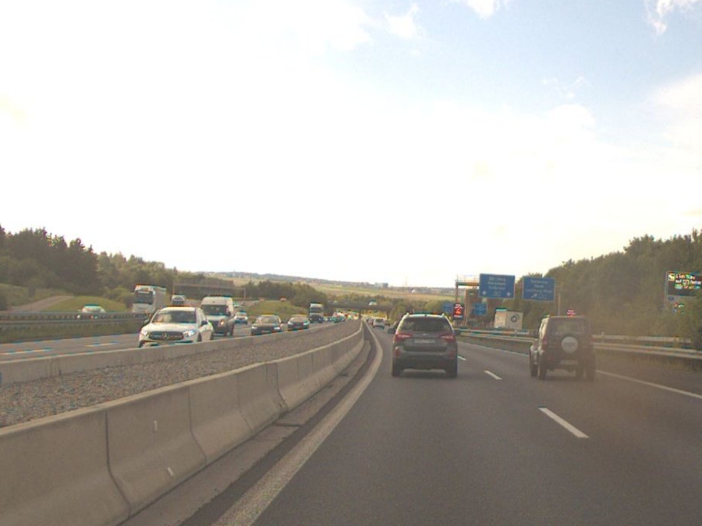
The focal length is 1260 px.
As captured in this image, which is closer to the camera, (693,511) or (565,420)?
(693,511)

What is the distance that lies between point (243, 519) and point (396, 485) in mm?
2347

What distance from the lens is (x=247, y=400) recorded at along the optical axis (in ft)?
57.4

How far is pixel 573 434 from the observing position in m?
17.0

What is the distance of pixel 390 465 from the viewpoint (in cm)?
1343

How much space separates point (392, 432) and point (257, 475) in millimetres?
5327

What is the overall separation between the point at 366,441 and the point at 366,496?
5.57 metres

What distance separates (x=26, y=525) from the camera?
25.7 feet

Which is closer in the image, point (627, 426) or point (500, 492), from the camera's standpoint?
point (500, 492)

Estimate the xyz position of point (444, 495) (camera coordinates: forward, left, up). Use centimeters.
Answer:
(1118, -83, -199)

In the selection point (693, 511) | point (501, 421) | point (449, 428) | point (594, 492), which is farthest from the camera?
point (501, 421)

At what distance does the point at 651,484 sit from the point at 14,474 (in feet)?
21.5

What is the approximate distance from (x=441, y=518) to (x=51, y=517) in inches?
122

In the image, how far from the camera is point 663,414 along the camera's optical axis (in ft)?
69.3

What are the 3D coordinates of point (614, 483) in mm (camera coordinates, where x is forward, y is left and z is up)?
(12030, -2559, -2046)

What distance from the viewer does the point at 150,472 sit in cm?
1117

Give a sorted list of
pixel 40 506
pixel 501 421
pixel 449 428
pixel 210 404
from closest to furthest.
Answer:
pixel 40 506 → pixel 210 404 → pixel 449 428 → pixel 501 421

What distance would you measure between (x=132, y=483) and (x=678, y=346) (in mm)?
40900

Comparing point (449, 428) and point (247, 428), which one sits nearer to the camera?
point (247, 428)

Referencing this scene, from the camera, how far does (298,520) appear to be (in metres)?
9.77

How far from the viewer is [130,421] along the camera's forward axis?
1078cm

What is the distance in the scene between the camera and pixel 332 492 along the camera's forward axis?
450 inches

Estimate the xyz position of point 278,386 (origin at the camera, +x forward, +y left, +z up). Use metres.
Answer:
(21.38, 1.22, -1.99)
